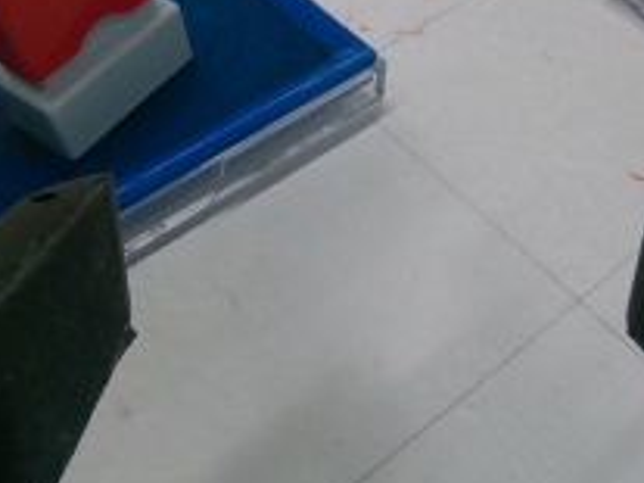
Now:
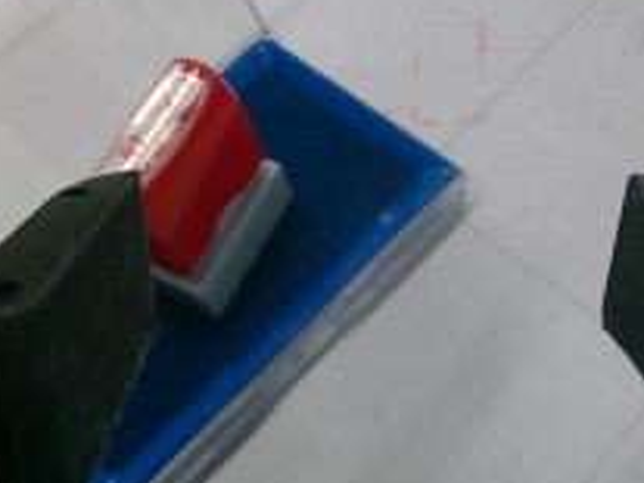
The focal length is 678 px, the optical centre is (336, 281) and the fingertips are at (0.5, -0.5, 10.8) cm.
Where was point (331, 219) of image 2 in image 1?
[229, 84]
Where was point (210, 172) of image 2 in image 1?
out of view
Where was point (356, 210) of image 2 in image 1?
[258, 78]
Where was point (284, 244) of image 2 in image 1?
[170, 100]
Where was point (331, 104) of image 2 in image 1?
out of view
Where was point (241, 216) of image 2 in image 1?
[120, 43]
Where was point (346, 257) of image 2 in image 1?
[234, 119]
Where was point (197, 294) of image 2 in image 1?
[49, 113]
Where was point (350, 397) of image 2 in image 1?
[207, 275]
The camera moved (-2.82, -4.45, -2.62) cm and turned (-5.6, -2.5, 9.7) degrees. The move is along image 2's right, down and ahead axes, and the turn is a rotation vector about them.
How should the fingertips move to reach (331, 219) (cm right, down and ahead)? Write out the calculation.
Match in image 1: (229, 84)
Lens distortion: small
With the camera's turn undone = (229, 84) rotated by (5.6, 2.5, -9.7) degrees = (218, 31)
Disparity in y = 31 − 219 = -188 px
Pixels from centre = 31 − 281 = -250 px
Depth = (focal length × move down − pixels from centre × move ahead) / disparity = (678 × (-4.45) − (-250) × (-2.62)) / (-188) = (-3017.1 − 655) / (-188) = -3672.1 / (-188) = 19.5 cm
Right of the camera = (x − centre x) × depth / focal length = (331 − 336) × 19.5 / 678 = -0.1 cm
Down from the camera = (y − centre y) × depth / focal length = (219 − 281) × 19.5 / 678 = -1.8 cm
Offset = (right, down, depth) − fingertips = (-0.1, -1.8, 19.5) − (0.5, -0.5, 10.8) = (-0.6, -1.3, 8.7) cm
Would the fingertips close on that exact spot? no
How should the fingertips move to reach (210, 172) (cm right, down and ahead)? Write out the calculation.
Match in image 1: out of view, so can't triangulate
Depth by eye ≈ 16.5 cm
Right of the camera = (x − centre x) × depth / focal length = (210 − 336) × 16.5 / 678 = -3.1 cm
Down from the camera = (y − centre y) × depth / focal length = (172 − 281) × 16.5 / 678 = -2.7 cm
Offset = (right, down, depth) − fingertips = (-3.1, -2.7, 16.5) − (0.5, -0.5, 10.8) = (-3.6, -2.2, 5.7) cm
Would the fingertips close on that exact spot? no
